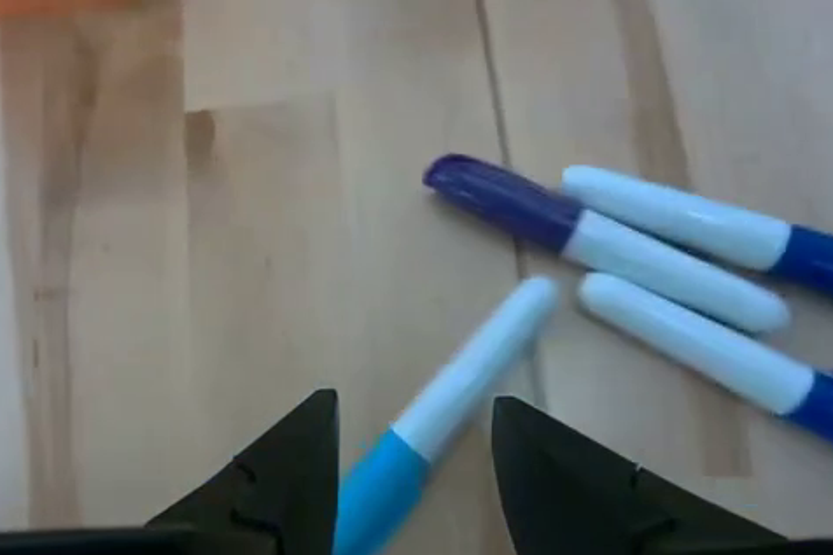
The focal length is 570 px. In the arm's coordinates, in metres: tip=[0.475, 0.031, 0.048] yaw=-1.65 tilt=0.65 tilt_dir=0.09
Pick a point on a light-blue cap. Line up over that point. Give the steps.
Light-blue cap: pixel (380, 498)
Going straight down, the gripper lands at: (427, 431)
Gap right in the picture: about -0.011 m
Gap up in the picture: about -0.015 m
Picture right, in the arm's axes = (cos(yaw), sin(yaw)) = (cos(-1.65), sin(-1.65)) = (-0.079, -0.997)
Picture up, in the arm's axes = (-sin(yaw), cos(yaw)) = (0.997, -0.079)
Move = gap right * picture right + gap up * picture up = -0.011 * (-0.079, -0.997) + (-0.015) * (0.997, -0.079) = (-0.014, 0.012) m
New position = tip + move = (0.475, 0.031) + (-0.014, 0.012) = (0.461, 0.043) m
Length of the move = sqrt((-0.014)^2 + 0.012^2) = 0.018 m
Lined up already (within 0.02 m)? 0.018 < 0.02, so yes
